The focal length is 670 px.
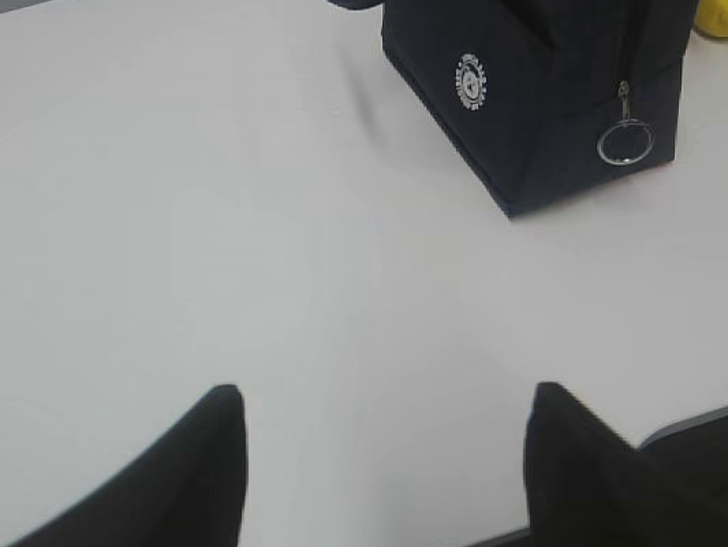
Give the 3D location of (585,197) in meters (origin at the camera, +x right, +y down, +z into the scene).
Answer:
(0.138, -0.048, 0.419)

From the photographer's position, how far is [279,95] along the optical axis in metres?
0.50

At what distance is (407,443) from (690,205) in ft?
0.72

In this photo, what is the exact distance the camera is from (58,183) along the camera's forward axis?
1.632ft

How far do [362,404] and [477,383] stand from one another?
0.07 meters

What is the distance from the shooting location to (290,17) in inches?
21.34

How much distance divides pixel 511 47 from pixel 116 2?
39.6 cm

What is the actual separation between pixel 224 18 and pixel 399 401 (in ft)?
1.18

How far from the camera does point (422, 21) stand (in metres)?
0.43

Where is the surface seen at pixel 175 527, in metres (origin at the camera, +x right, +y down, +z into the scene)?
(-0.024, 0.033, 0.089)

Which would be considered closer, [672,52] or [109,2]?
[672,52]

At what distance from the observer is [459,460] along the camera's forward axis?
35.5 cm

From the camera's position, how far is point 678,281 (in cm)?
38.2

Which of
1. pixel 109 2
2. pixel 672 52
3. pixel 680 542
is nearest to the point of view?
pixel 680 542

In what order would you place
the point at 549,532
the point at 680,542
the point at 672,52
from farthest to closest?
the point at 672,52, the point at 549,532, the point at 680,542

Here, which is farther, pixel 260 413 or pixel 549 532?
pixel 260 413

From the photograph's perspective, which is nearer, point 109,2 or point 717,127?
point 717,127

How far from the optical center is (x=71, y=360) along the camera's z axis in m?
0.42

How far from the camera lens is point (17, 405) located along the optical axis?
1.364ft

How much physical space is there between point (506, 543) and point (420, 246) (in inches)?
6.92

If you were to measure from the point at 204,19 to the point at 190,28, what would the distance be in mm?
13

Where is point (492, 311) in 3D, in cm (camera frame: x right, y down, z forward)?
(7.5, 2.2, 39.2)

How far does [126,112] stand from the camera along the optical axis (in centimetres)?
52.1
